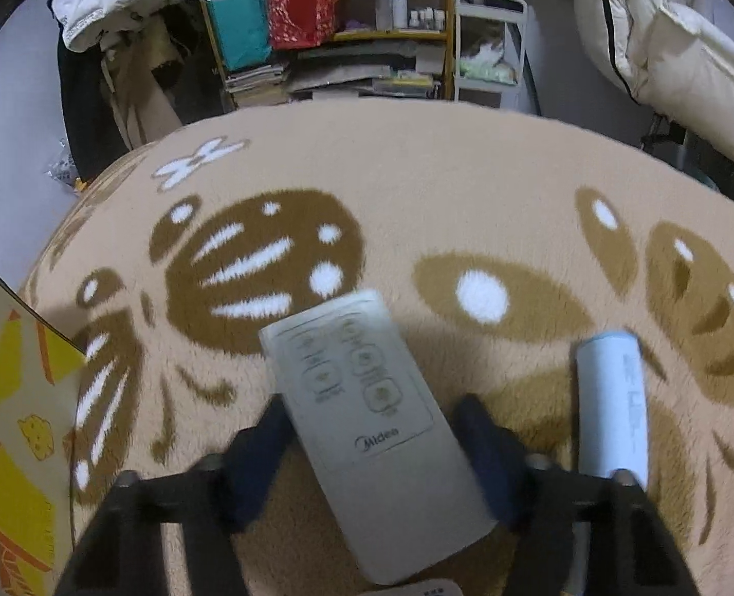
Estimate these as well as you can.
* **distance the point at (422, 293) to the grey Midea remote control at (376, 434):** 7.2 cm.
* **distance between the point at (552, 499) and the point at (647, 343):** 12.4 cm.
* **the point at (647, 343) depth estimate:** 11.7 cm.
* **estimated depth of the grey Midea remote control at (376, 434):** 9.7 cm.
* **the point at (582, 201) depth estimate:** 17.9 cm.
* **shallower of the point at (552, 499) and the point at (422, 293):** The point at (552, 499).
